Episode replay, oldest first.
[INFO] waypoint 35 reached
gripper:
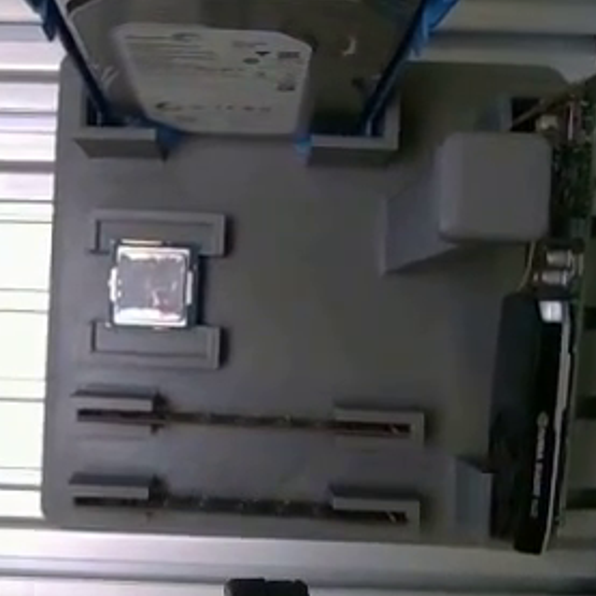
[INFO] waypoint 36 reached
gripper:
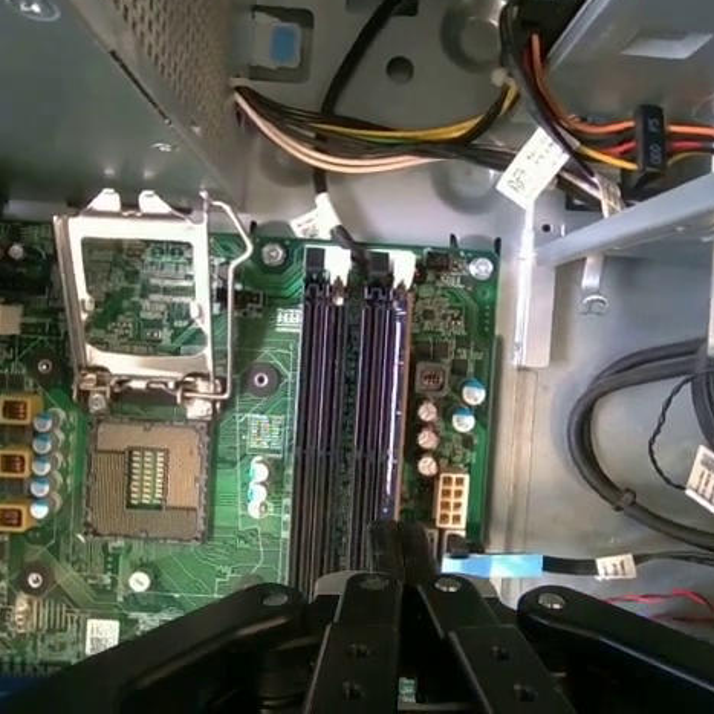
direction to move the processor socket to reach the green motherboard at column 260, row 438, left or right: right
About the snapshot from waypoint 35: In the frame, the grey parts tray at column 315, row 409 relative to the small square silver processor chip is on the right.
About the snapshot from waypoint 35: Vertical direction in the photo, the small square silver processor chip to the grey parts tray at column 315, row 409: down.
